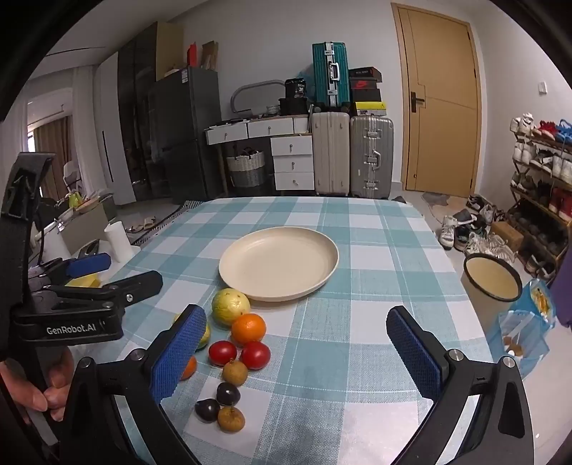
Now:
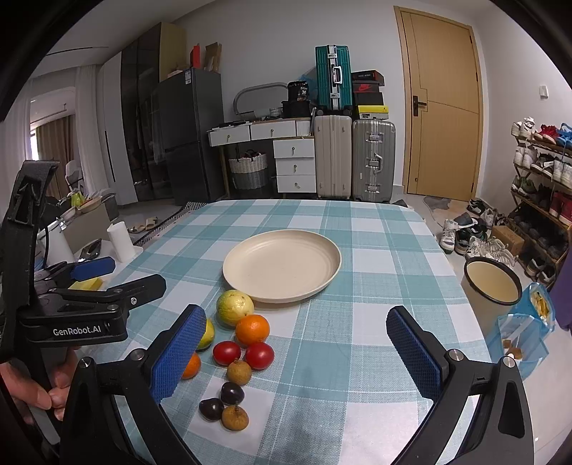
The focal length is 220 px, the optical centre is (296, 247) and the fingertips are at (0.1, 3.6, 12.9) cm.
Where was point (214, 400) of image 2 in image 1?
[210, 401]
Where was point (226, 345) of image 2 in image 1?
[221, 345]
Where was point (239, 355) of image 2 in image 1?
[235, 355]
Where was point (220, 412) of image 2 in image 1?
[216, 413]
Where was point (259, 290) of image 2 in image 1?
[256, 288]
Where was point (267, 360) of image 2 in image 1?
[263, 359]
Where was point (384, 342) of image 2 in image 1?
[383, 340]
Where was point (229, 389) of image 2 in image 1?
[225, 389]
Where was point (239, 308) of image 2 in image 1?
[234, 307]
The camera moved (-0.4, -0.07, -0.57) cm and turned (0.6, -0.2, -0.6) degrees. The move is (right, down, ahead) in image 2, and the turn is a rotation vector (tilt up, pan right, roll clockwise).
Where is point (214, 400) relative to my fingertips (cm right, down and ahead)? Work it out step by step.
In image 1: (210, 401)
Lens distortion: too large to triangulate
Depth ≈ 17.6 cm
Right of the camera ≈ -8.5 cm
Down from the camera ≈ 15.8 cm
Offset = (right, down, depth) - fingertips = (-8.5, 15.8, 17.6) - (0.1, 3.6, 12.9) = (-8.6, 12.2, 4.7) cm
Between the fingers? no
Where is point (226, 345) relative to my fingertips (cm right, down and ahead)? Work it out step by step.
In image 1: (221, 345)
Lens distortion: too large to triangulate
Depth ≈ 22.8 cm
Right of the camera ≈ -8.1 cm
Down from the camera ≈ 11.3 cm
Offset = (right, down, depth) - fingertips = (-8.1, 11.3, 22.8) - (0.1, 3.6, 12.9) = (-8.2, 7.7, 9.9) cm
Between the fingers? no
